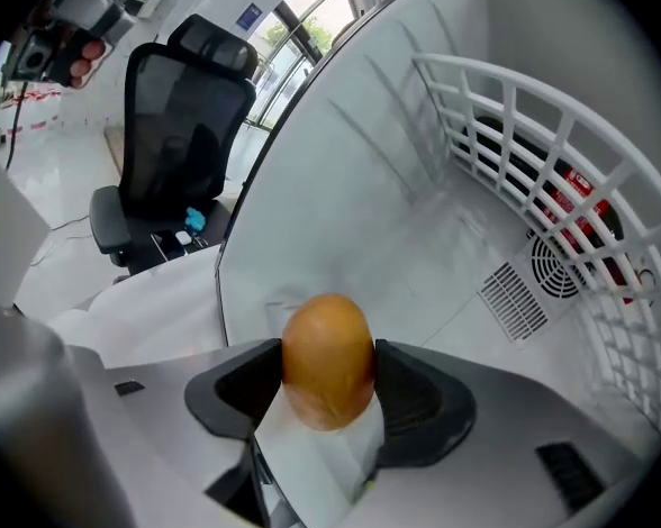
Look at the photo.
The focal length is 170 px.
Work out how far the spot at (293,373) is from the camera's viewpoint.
approximately 0.080 m
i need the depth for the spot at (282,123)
approximately 0.090 m
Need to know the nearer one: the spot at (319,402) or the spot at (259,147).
the spot at (319,402)
